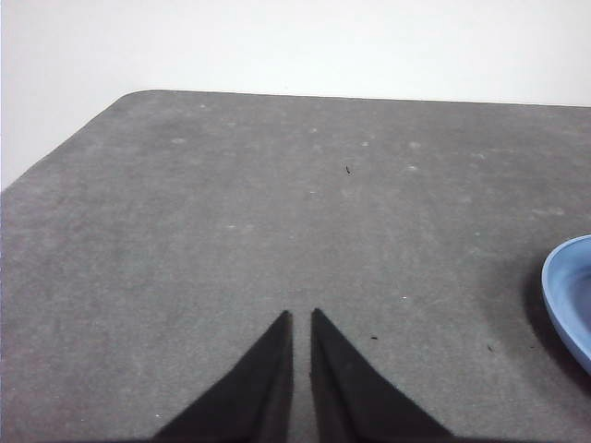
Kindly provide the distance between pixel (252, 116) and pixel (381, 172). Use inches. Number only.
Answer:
9.6
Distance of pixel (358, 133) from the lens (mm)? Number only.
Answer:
583
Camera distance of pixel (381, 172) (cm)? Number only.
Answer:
48.3
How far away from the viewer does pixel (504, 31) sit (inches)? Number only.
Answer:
26.1
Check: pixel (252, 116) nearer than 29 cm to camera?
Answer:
No
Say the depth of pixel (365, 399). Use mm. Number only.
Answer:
76
